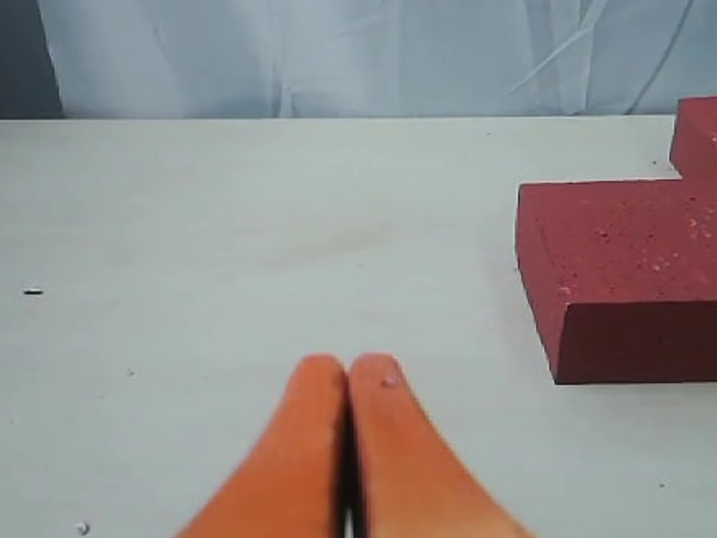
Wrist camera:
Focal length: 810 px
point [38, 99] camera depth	773 mm
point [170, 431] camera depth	385 mm
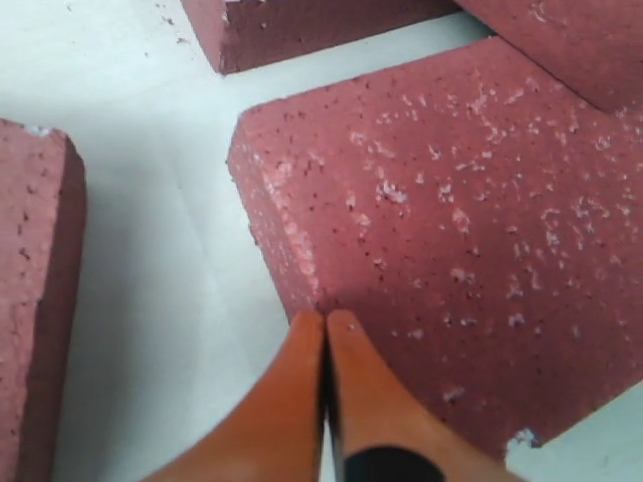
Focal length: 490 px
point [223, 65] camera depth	180 mm
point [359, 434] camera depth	69 mm
